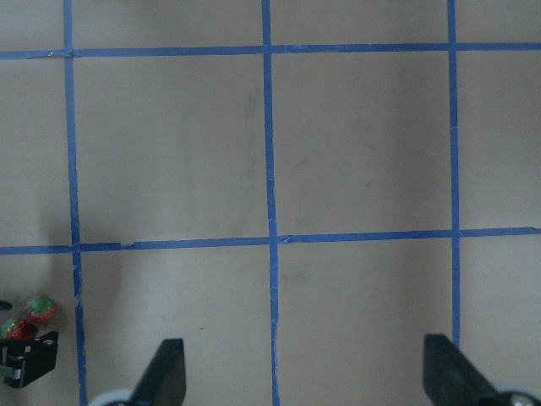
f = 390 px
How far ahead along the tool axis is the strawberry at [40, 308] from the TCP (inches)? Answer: 11.3 in from the fingertips.
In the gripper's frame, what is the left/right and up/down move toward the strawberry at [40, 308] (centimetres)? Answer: Move the gripper 28.7 cm left and 9.5 cm down.
